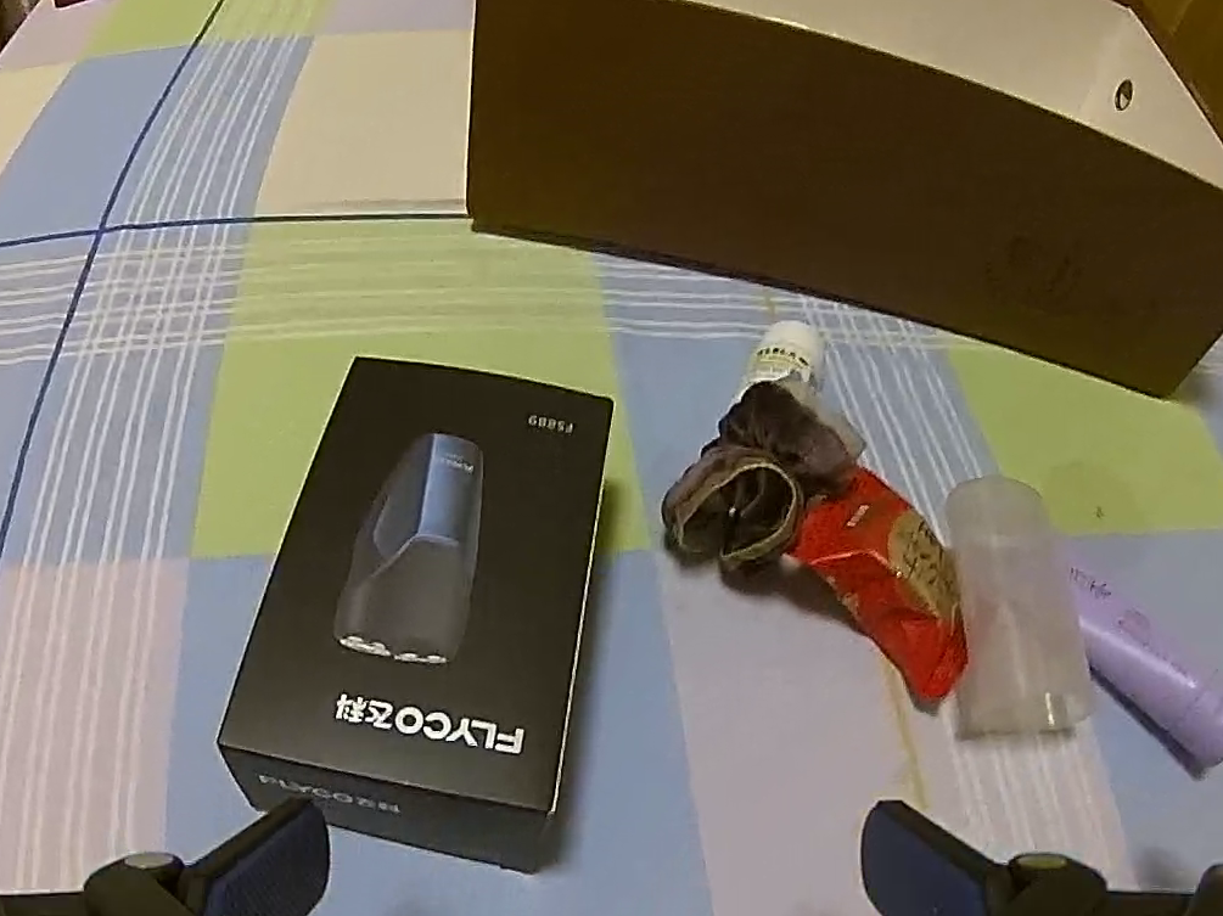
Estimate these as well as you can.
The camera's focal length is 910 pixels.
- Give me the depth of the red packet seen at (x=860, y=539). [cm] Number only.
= 26.4
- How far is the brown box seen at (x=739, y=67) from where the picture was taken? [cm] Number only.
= 27.7
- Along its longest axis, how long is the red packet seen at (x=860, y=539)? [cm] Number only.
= 6.8
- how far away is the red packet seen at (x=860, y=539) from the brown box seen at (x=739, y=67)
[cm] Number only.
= 17.1
